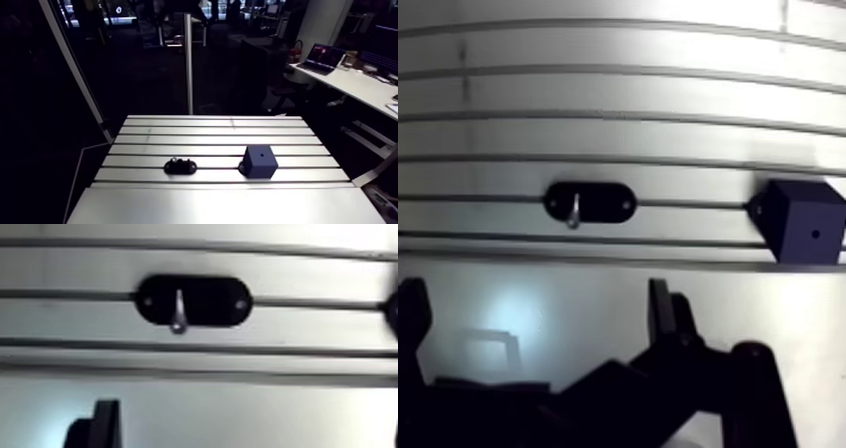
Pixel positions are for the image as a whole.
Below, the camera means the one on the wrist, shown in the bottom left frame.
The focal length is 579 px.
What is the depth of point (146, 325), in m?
0.535
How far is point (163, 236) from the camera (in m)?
0.498
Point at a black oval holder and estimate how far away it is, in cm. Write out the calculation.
Pixel: (194, 301)
Opposite edges: (134, 303), (253, 303)
Apparent size = 253 - 134 = 119 px
Real size ≈ 10.6 cm
Depth = focal length × real size / apparent size = 579 × 10.6 / 119 = 51.6 cm
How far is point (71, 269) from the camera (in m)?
0.513
